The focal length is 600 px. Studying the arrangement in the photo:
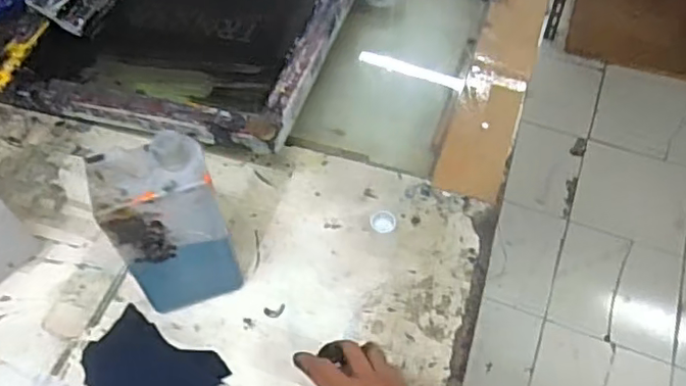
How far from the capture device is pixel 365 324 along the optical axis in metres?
0.61

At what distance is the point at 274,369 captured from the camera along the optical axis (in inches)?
23.04

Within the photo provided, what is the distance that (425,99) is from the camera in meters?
0.77

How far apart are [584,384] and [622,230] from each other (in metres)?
0.41

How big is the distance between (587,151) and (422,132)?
1040mm

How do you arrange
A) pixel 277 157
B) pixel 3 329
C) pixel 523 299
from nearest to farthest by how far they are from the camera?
pixel 3 329
pixel 277 157
pixel 523 299

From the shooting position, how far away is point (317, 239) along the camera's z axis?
26.18 inches

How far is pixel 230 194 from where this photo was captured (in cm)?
69.4

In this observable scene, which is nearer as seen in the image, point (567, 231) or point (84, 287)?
point (84, 287)

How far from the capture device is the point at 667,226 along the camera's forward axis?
4.936ft

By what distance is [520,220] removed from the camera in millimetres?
1559

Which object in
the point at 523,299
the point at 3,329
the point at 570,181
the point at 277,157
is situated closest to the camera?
the point at 3,329

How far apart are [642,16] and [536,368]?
1243mm

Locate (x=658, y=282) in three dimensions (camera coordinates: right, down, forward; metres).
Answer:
(0.755, 0.214, 1.442)

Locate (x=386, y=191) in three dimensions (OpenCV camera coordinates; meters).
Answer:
(0.050, -0.002, 0.699)

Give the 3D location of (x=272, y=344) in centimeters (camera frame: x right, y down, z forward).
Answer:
(-7.0, 15.0, 59.9)

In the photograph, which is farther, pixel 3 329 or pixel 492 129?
pixel 492 129

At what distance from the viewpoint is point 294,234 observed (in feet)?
2.19

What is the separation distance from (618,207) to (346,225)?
1116mm

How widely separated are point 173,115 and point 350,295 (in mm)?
282

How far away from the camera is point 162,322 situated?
2.006ft

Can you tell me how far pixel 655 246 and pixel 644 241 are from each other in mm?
27
